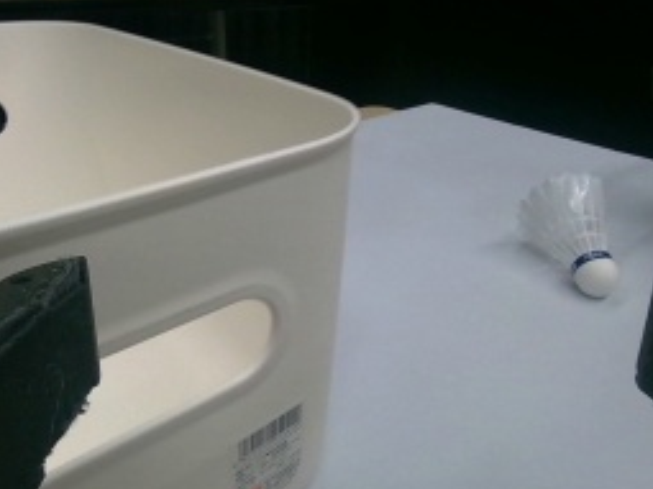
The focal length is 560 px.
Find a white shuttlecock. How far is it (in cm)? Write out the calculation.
Location: (559, 216)
Edges: (555, 178), (577, 286)
Span in pixels = √((577 − 555)² + (286 − 178)²) = 110 px
Real span ≈ 7.5 cm
Depth = focal length × real span ÷ span in pixels = 560 × 7.5 ÷ 110 = 38.2 cm
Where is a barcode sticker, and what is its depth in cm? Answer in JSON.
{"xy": [270, 451], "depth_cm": 17.7}
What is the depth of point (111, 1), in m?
1.137
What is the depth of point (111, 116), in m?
0.311
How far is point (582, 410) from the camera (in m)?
0.266
